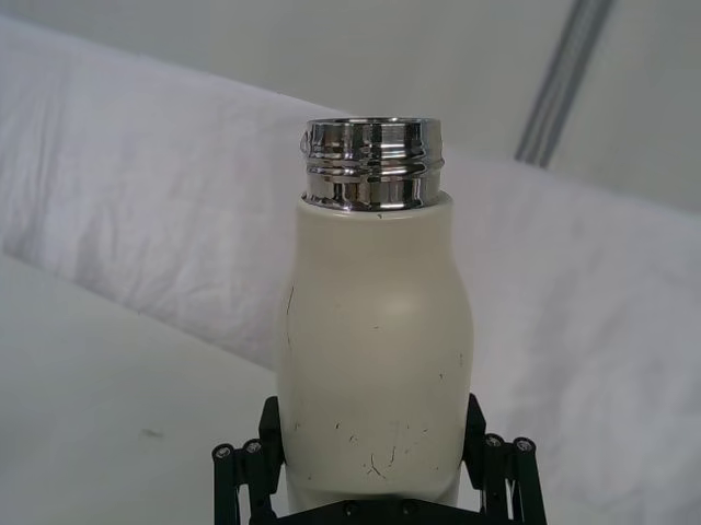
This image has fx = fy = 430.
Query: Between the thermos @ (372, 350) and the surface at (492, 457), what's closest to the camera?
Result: thermos @ (372, 350)
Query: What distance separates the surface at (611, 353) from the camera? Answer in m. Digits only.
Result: 0.469
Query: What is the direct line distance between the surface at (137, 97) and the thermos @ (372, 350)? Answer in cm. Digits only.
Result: 59.3
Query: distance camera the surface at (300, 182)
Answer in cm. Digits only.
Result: 53.0
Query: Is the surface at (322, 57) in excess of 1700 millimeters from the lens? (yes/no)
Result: No.
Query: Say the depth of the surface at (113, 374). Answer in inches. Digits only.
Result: 16.6
